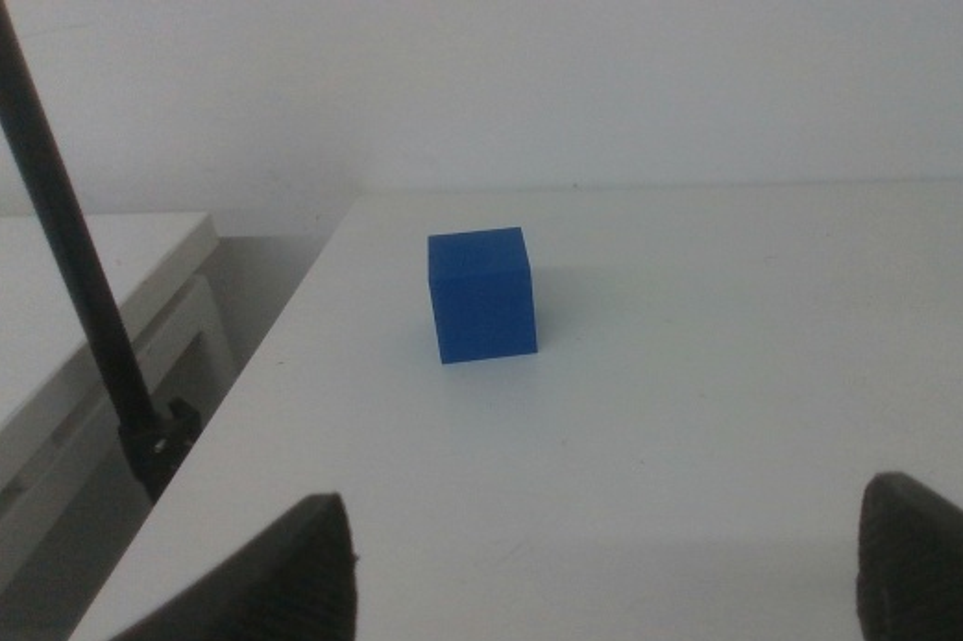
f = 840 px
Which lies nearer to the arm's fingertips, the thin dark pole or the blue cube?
The blue cube.
